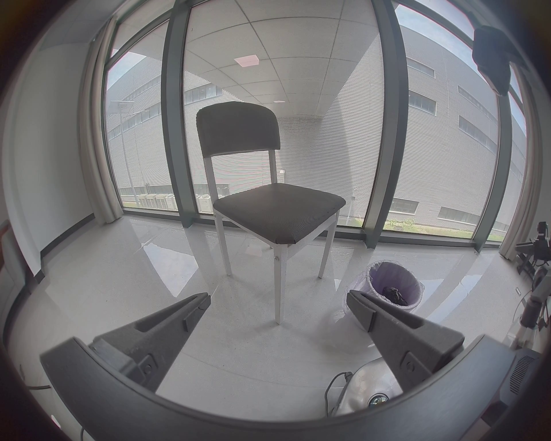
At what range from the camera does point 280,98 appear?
74.0cm

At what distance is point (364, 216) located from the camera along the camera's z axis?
0.993 m

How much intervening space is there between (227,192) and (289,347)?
1.052 m

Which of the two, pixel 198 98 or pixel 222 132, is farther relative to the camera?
pixel 198 98

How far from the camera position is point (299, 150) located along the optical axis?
2.897ft

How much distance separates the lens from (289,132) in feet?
2.749

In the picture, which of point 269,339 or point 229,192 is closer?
point 269,339

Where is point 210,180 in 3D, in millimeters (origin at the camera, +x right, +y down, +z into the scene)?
(-244, -155, 519)

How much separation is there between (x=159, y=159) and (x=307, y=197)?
4.475ft

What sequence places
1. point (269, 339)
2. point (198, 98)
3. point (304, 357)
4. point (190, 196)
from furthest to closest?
point (190, 196) > point (198, 98) > point (269, 339) > point (304, 357)

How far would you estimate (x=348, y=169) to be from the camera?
874 mm

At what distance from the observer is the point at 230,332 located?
49.1 cm

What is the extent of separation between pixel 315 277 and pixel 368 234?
1.715 ft

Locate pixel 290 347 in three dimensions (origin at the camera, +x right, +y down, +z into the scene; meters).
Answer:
(0.056, 0.464, 0.445)

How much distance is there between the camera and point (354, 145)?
79.2 centimetres

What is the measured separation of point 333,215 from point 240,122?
49.1 centimetres

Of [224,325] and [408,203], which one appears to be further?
[408,203]

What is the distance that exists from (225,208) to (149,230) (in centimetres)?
119.6

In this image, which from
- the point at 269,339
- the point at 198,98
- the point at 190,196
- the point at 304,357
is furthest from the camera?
the point at 190,196

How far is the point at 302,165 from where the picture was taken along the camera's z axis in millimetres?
924

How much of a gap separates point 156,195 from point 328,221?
1.634 meters

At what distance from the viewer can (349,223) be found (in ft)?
3.439

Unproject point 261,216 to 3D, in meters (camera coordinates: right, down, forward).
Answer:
(-0.036, -0.013, 0.390)
